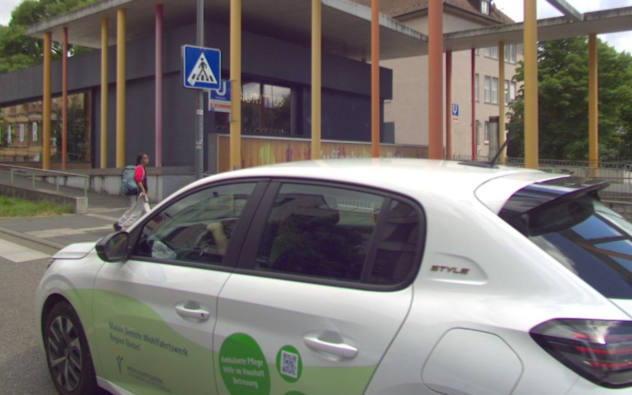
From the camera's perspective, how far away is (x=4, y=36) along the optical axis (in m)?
44.6

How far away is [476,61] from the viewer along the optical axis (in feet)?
133

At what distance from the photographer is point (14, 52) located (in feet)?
145

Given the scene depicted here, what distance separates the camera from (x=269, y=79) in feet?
59.5

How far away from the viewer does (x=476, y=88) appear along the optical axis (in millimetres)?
41019

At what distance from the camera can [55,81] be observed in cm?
2165

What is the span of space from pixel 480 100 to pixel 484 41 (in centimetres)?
2104

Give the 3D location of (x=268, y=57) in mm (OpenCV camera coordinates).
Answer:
(-1673, -4765, 18002)

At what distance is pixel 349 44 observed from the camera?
2192 cm

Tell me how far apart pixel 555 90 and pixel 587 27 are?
32.0ft

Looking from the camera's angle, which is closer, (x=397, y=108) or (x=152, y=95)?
(x=152, y=95)

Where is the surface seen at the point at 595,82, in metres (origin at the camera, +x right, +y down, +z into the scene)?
(10.50, -4.22, 19.84)

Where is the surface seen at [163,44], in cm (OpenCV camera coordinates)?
(-511, -500, 1704)

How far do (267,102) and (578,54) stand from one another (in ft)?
65.0

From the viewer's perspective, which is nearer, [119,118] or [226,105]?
[226,105]

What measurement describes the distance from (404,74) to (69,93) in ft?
84.6

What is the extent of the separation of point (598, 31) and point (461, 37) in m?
4.84

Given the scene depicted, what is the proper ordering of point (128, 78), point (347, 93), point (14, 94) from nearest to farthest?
point (128, 78), point (347, 93), point (14, 94)

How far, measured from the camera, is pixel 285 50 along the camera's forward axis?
18.6 meters

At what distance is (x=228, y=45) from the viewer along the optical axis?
16.6 metres

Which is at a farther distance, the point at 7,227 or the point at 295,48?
the point at 295,48

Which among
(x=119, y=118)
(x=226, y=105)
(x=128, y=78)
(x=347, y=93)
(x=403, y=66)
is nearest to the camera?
(x=226, y=105)

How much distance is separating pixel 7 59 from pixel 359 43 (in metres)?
36.9
